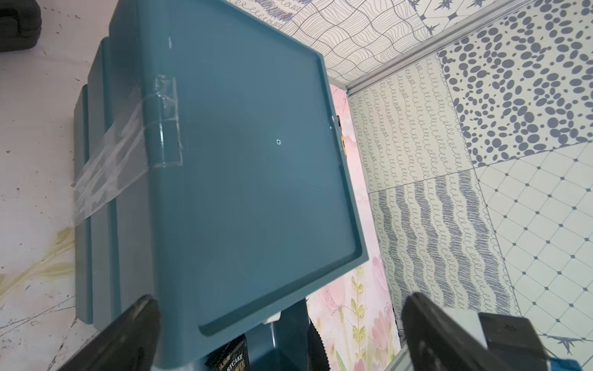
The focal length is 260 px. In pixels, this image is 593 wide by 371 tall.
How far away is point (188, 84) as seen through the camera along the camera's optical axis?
14.2 cm

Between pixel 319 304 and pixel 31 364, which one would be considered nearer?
pixel 31 364

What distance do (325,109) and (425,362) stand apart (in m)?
0.206

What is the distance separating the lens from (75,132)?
0.262 m

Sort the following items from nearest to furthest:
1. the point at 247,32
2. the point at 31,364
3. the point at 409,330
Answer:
the point at 409,330
the point at 247,32
the point at 31,364

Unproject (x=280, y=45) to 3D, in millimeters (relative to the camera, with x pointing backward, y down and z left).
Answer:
(-217, -115, 15)

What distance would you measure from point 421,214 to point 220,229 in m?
0.740

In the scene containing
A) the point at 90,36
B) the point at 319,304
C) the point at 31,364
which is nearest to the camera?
the point at 31,364

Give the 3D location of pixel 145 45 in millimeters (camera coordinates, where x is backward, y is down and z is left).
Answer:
(-126, -69, 80)

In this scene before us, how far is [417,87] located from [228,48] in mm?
743

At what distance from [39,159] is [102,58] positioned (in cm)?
15.2

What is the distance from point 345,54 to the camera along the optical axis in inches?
27.85

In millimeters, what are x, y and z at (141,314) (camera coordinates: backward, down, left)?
(-85, 39, 51)

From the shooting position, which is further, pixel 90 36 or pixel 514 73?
pixel 514 73

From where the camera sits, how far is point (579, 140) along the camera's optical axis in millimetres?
561

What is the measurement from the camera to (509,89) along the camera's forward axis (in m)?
0.630

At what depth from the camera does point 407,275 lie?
2.603 feet

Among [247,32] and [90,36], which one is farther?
[90,36]

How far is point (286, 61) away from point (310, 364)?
0.831 feet

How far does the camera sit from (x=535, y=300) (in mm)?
615

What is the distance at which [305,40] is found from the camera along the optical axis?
2.022ft

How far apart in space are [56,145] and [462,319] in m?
0.397

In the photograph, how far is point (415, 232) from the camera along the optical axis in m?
0.776
